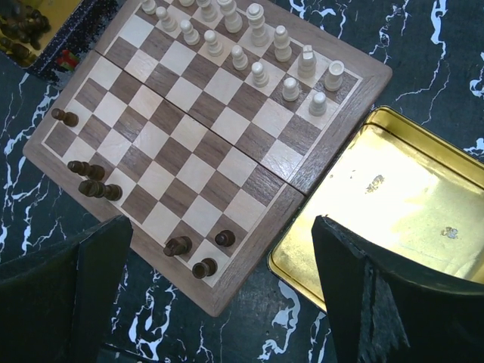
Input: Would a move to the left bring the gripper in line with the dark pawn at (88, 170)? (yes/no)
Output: Yes.
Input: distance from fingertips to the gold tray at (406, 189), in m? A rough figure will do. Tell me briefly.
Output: Approximately 0.23 metres.
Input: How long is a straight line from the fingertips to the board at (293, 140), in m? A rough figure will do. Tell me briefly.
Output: Approximately 0.18 metres.
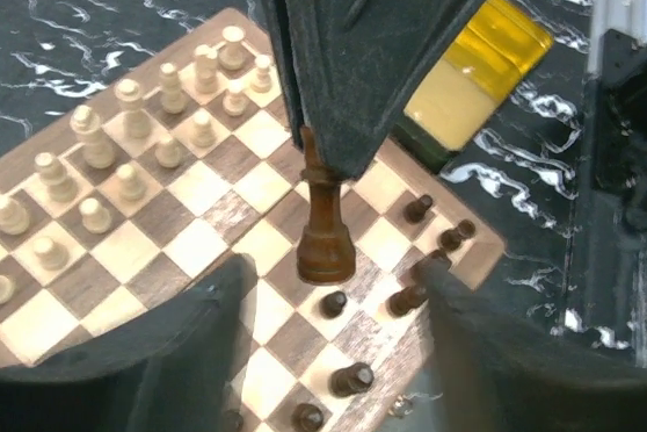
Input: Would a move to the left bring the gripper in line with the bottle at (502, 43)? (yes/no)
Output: No.
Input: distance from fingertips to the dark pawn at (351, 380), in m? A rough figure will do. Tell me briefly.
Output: Approximately 0.14 metres.
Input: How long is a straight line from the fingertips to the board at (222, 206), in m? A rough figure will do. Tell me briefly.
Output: Approximately 0.20 metres.
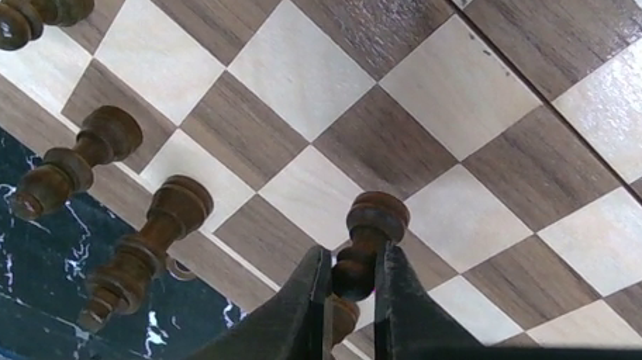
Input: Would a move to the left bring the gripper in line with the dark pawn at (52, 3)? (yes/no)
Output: Yes.
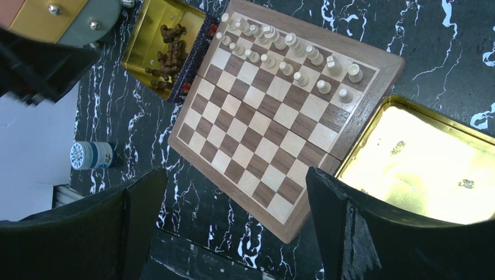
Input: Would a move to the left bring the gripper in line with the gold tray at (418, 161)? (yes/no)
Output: No.
